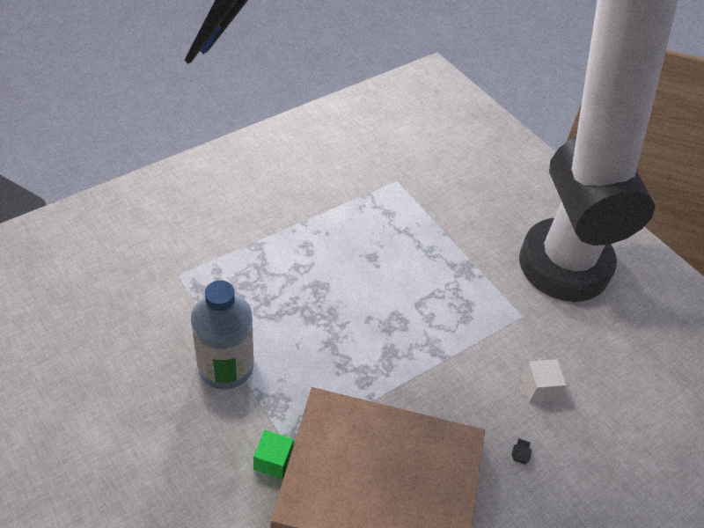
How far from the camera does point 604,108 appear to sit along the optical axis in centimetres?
79.7

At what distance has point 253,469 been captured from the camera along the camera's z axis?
2.731 ft

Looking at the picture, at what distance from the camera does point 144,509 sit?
31.45 inches

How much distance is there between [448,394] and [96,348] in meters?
0.41

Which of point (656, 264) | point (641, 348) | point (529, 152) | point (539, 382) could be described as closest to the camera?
point (539, 382)

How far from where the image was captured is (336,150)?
1.16 metres

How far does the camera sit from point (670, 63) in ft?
5.04

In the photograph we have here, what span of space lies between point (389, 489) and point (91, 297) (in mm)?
433

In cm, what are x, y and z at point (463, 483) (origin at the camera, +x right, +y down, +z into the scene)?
(11.6, 22.8, 81.4)

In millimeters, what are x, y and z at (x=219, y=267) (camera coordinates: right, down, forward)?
(-169, 4, 1001)

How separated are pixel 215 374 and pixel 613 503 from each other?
1.494ft

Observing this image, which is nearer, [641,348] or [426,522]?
[426,522]

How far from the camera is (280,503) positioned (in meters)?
0.79

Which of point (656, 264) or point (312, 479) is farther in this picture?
point (656, 264)

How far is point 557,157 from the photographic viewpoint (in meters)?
0.94

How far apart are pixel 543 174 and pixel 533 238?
0.17 metres

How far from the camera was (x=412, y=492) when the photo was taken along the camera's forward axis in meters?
0.80
